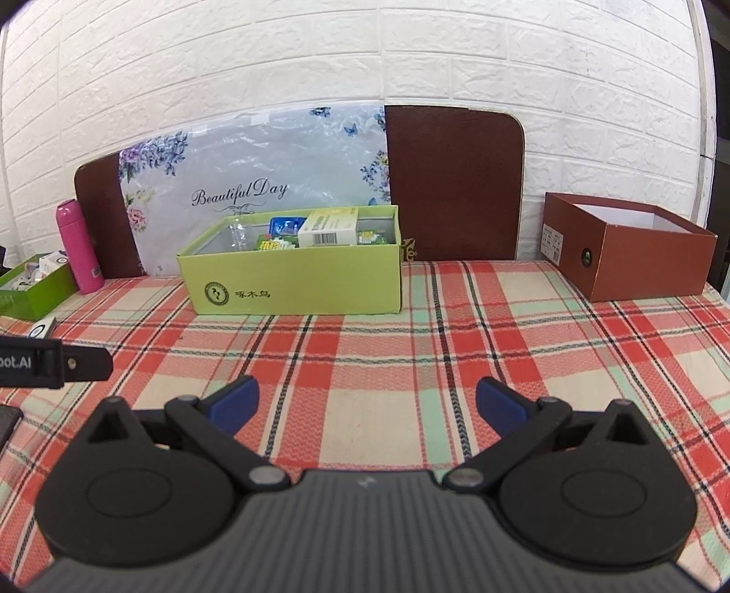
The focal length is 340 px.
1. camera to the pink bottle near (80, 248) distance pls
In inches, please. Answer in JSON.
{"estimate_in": 19.3}
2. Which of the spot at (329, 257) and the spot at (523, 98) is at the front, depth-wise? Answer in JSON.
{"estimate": "spot at (329, 257)"}
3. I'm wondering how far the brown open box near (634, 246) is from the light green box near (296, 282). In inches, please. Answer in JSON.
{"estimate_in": 17.0}
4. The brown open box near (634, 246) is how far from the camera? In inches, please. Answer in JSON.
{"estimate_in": 13.2}
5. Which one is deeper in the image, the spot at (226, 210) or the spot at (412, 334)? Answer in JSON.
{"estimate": "spot at (226, 210)"}
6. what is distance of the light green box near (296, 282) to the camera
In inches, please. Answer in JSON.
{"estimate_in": 15.1}
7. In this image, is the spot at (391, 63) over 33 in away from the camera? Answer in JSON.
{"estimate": false}
